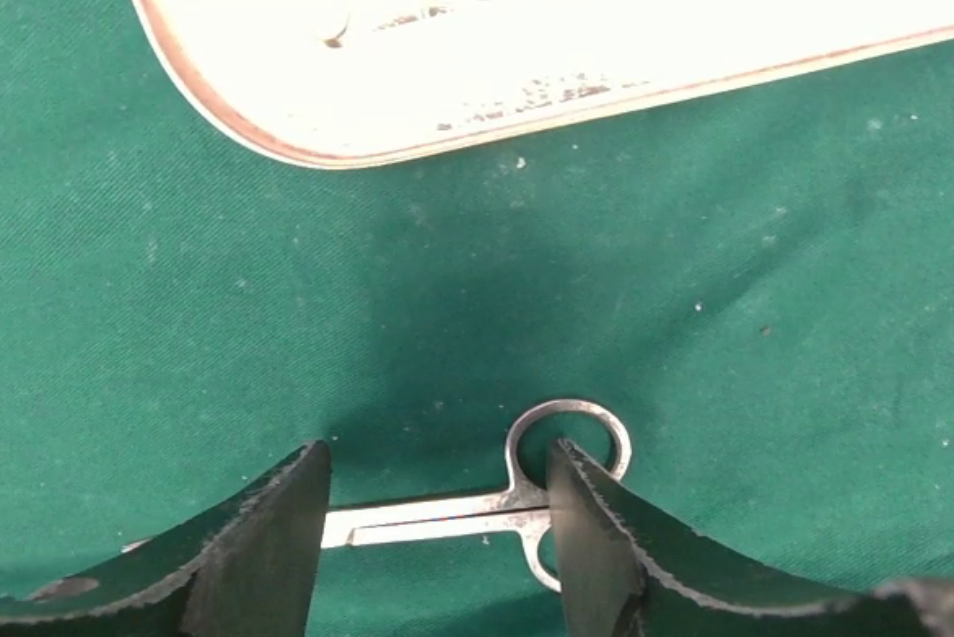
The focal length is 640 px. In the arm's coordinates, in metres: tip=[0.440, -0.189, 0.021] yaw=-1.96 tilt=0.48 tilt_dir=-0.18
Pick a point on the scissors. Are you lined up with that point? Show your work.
Scissors: pixel (516, 509)
Going straight down, the gripper lands at: (440, 444)
Offset right in the picture ≈ 0.019 m
Offset up in the picture ≈ -0.016 m
Picture right, in the arm's axes = (cos(yaw), sin(yaw)) = (cos(-1.96), sin(-1.96)) = (-0.379, -0.925)
Picture up, in the arm's axes = (-sin(yaw), cos(yaw)) = (0.925, -0.379)
Move = offset right × picture right + offset up × picture up = 0.019 × (-0.379, -0.925) + (-0.016) × (0.925, -0.379) = (-0.022, -0.012) m
Target = tip + move = (0.440, -0.189) + (-0.022, -0.012) = (0.418, -0.201) m
Distance to move = √((-0.022)² + (-0.012)²) = 0.025 m
Lined up (within 0.02 m)? 0.025 ≥ 0.02, so no
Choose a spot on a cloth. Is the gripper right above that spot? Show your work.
Cloth: pixel (744, 269)
Going straight down, the gripper lands at: (440, 444)
Offset right in the picture ≈ 0.063 m
Offset up in the picture ≈ 0.045 m
Picture right, in the arm's axes = (cos(yaw), sin(yaw)) = (cos(-1.96), sin(-1.96)) = (-0.379, -0.925)
Picture up, in the arm's axes = (-sin(yaw), cos(yaw)) = (0.925, -0.379)
Move = offset right × picture right + offset up × picture up = 0.063 × (-0.379, -0.925) + 0.045 × (0.925, -0.379) = (0.018, -0.075) m
Target = tip + move = (0.440, -0.189) + (0.018, -0.075) = (0.458, -0.264) m
Distance to move = √(0.018² + (-0.075)²) = 0.077 m
Lined up (within 0.02 m)? 0.077 ≥ 0.02, so no
